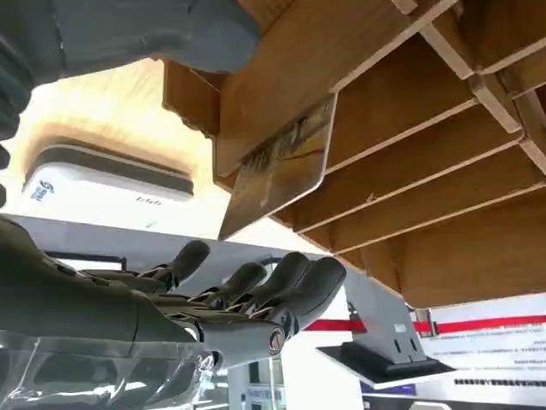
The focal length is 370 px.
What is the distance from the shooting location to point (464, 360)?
20.031 ft

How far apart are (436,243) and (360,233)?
53mm

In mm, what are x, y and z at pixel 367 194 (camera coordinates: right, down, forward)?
(39, -4, 158)

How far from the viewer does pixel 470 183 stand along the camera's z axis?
148 mm

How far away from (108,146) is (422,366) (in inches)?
57.09

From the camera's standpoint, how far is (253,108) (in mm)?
154

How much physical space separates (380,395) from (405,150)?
7.910 metres

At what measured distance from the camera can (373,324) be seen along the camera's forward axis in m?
1.427

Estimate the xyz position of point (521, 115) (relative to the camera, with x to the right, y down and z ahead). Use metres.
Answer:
(0.079, -0.028, 0.121)

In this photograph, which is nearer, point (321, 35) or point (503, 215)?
point (321, 35)

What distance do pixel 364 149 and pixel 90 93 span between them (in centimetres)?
18.4

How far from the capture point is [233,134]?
0.533ft

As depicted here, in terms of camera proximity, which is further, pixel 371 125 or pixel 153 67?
pixel 153 67

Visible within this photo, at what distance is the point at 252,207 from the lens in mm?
125

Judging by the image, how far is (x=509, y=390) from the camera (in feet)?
18.118

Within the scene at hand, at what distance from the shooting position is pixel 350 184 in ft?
0.546

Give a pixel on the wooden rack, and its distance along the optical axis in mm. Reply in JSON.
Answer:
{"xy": [438, 145], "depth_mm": 137}

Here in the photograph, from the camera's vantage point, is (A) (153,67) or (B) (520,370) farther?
(B) (520,370)
